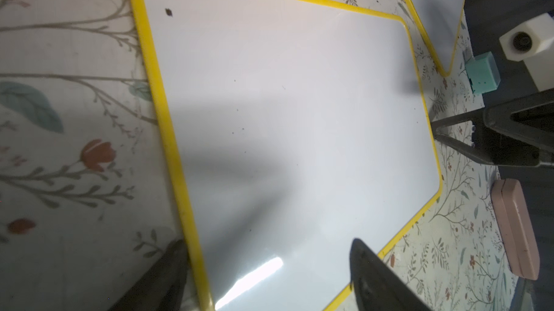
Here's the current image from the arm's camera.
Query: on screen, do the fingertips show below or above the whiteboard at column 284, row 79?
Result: below
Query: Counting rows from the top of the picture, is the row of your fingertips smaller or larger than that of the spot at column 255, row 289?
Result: smaller
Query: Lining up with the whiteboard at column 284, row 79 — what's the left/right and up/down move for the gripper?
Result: right 1.2 centimetres; up 5.5 centimetres
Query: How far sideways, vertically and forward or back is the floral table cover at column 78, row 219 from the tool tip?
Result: left 7.4 centimetres; up 2.4 centimetres; back 0.5 centimetres
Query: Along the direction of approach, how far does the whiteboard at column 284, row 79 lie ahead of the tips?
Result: around 8.2 centimetres
